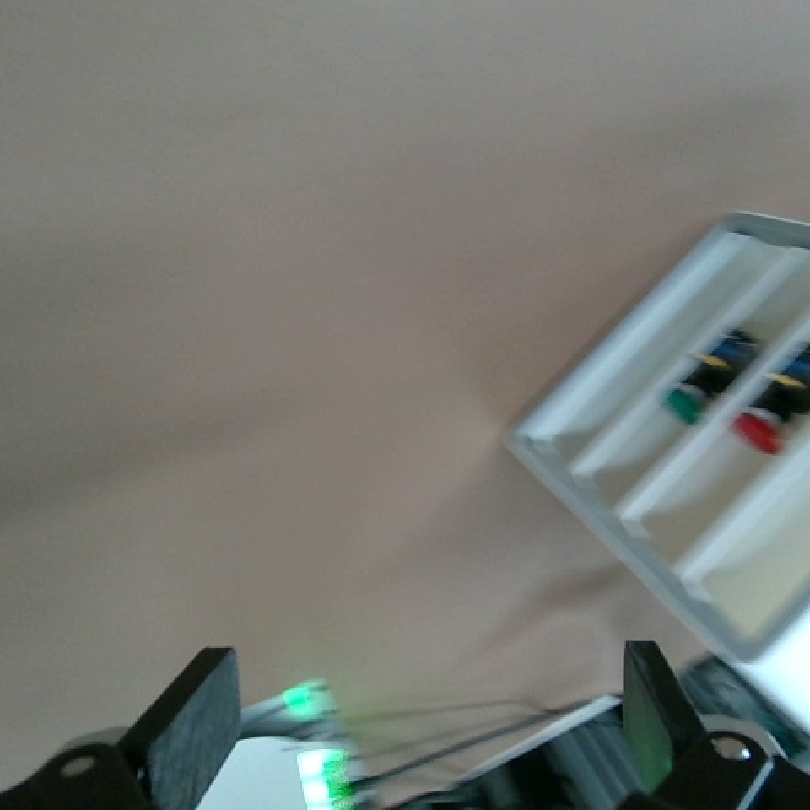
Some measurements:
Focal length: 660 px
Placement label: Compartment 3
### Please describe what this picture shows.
The picture shows a slightly blurred view past dark gripper jaws of a plain, light brownish surface and a pale divided tray holding two small items, one with a red end and one with a green end.

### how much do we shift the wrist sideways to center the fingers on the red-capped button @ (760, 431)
Right 0.202 metres

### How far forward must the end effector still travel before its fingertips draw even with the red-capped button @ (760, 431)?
0.281 metres

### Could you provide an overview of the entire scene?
A plain, light brownish surface fills most of the view, and a pale tray with several long compartments extends past the right edge. Two small dark items, one with a green end and one with a red end, lie in separate compartments. Dark gripper jaws appear along the bottom, with glowing green lights, cables and other equipment between and around them.

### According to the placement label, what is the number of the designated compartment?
Compartment 3

